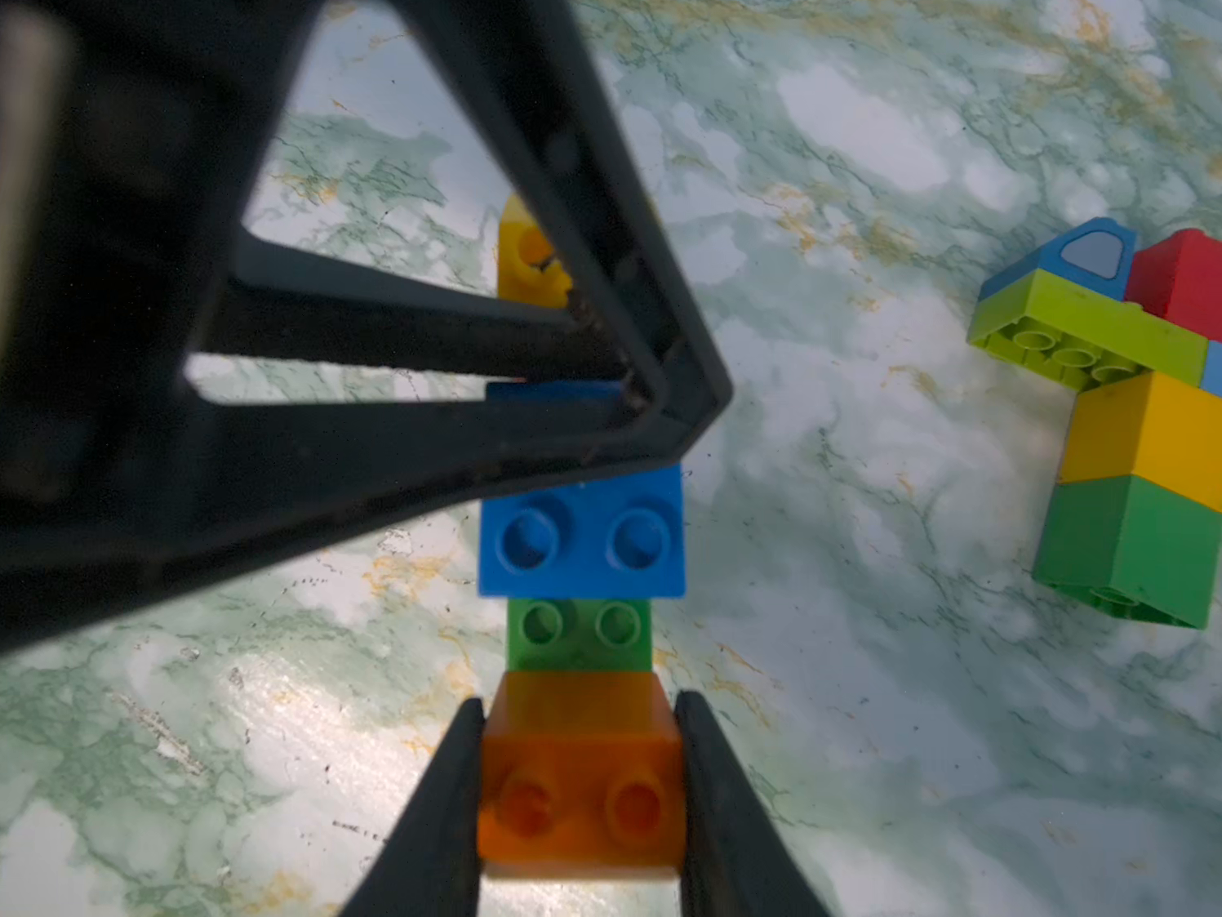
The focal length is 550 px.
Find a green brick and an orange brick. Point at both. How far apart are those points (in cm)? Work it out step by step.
Green brick: pixel (580, 636), depth ≈ 9.8 cm
Orange brick: pixel (580, 786), depth ≈ 8.0 cm
Difference in the image plane ≈ 1.3 cm
Depth difference = 9.8 − 8.0 = 1.8 cm
Distance = √(difference in the image plane² + depth difference²) = √(1.3² + 1.8²) = 2.2 cm
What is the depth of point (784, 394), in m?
0.227
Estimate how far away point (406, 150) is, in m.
0.251
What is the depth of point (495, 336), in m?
0.084
